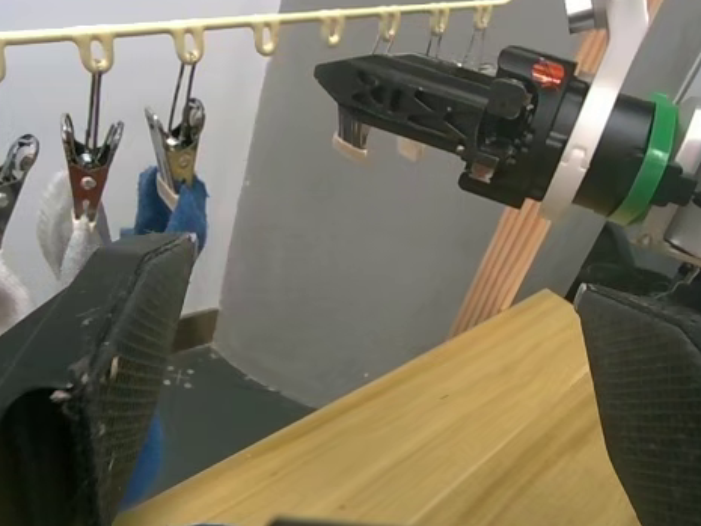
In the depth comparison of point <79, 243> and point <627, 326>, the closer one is point <627, 326>.
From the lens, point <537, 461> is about 16.6 inches away.
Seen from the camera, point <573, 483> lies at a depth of 16.1 inches.
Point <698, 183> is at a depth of 8.4 inches.
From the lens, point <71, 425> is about 2.5 inches away.
